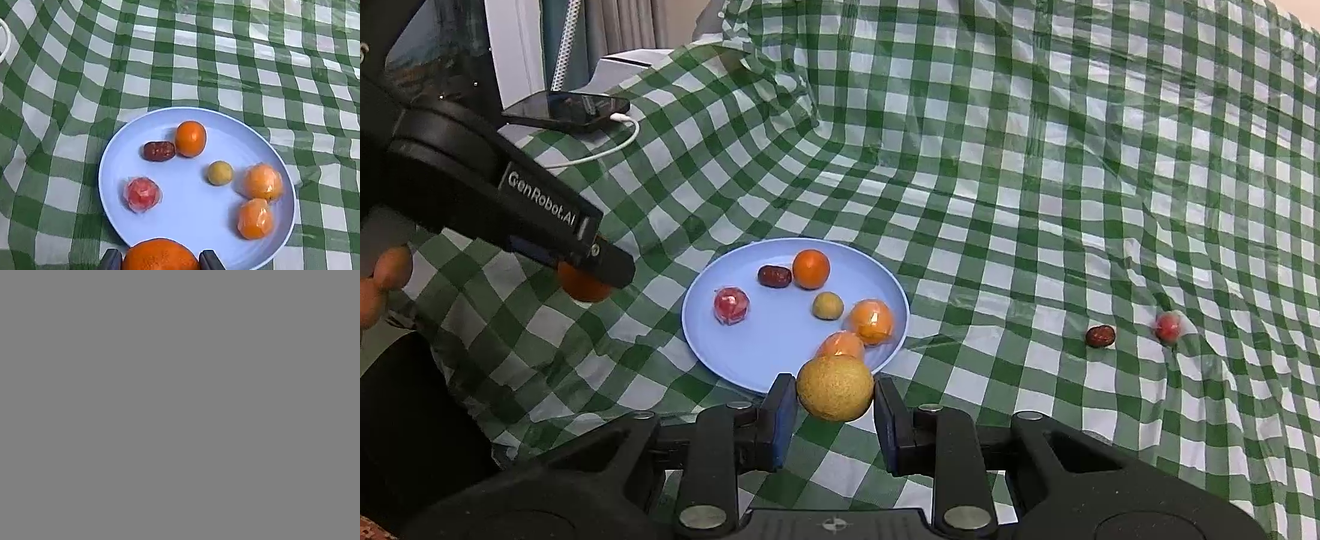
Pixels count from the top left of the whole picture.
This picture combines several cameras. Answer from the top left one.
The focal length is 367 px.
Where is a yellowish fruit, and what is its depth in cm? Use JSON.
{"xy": [219, 172], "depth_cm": 36.6}
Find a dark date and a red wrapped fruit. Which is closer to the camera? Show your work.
Dark date: at (158, 150), depth ~ 37.3 cm
Red wrapped fruit: at (142, 193), depth ~ 32.7 cm
Depths: 32.7 < 37.3
Closer to the camera: red wrapped fruit
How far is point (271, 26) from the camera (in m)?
0.55
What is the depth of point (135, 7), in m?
0.54
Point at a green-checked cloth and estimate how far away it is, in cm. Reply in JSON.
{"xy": [272, 13], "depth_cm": 55.2}
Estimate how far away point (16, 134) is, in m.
0.29
